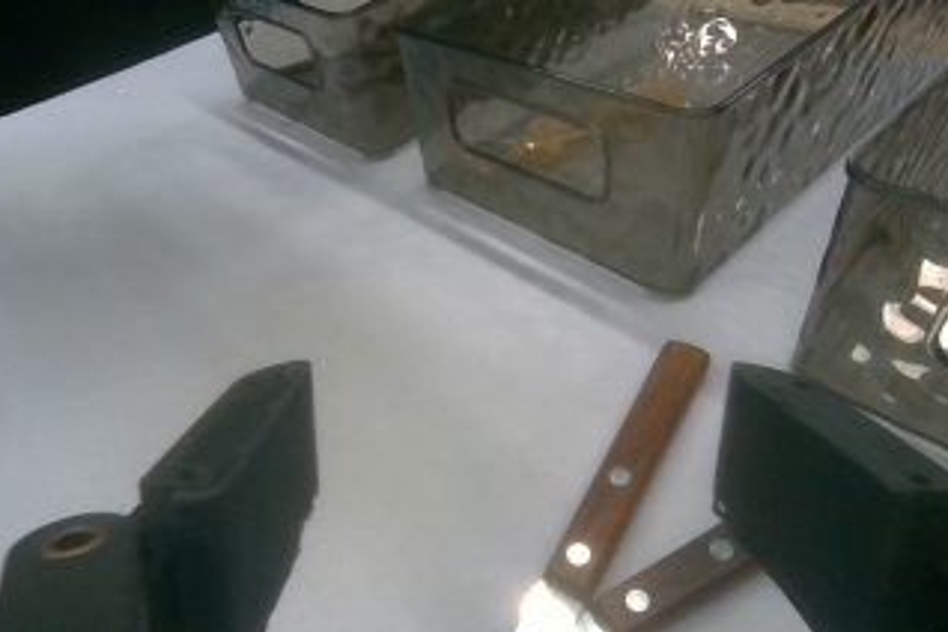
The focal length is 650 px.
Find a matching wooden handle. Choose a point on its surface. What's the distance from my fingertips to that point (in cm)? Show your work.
Where the fingertips would meet: pixel (509, 395), depth ≈ 11.2 cm
Matching wooden handle: pixel (627, 469), depth ≈ 18.9 cm
Forward = object depth - fingertip depth = 18.9 - 11.2 = 7.7 cm
Right of the fingertips ≈ 4.0 cm
Down from the fingertips ≈ 2.6 cm
Total distance = √(forward² + right² + down²) = √(7.7² + 4.0² + 2.6²) = 9.1 cm
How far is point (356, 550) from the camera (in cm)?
19.4
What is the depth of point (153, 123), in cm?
41.8
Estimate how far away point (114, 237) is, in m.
0.33
